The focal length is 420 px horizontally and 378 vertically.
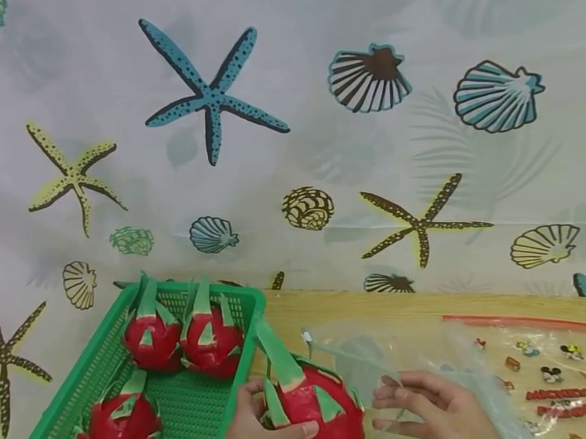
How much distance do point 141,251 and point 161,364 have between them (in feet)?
0.830

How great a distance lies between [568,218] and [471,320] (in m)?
0.226

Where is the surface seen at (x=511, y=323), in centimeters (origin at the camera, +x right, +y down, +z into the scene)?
(35.7, 18.9, 70.4)

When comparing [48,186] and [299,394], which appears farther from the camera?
[48,186]

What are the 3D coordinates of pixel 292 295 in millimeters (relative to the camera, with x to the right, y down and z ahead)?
(-3, 163, 803)

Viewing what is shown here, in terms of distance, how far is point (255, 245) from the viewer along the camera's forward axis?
2.441 ft

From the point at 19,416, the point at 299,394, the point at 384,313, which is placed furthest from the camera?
the point at 384,313

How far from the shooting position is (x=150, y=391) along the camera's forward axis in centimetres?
65.4

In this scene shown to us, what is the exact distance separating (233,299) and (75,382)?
0.268 metres

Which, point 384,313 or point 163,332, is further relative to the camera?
point 384,313

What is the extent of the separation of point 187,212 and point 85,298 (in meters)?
0.262

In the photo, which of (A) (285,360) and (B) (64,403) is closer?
(A) (285,360)

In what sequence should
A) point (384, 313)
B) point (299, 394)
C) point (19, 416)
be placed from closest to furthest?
1. point (299, 394)
2. point (19, 416)
3. point (384, 313)

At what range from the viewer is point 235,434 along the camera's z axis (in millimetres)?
429

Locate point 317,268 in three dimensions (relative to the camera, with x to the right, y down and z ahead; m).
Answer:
(0.043, 0.101, 0.767)

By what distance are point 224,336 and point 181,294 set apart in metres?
0.137

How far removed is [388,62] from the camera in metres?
0.495

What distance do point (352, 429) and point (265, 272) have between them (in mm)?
387

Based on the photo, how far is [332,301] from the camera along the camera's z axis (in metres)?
0.791

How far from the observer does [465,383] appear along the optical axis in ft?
2.033

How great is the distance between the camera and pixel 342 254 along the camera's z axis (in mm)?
732

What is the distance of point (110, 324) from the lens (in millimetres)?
641

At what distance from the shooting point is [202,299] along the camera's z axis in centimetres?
66.5
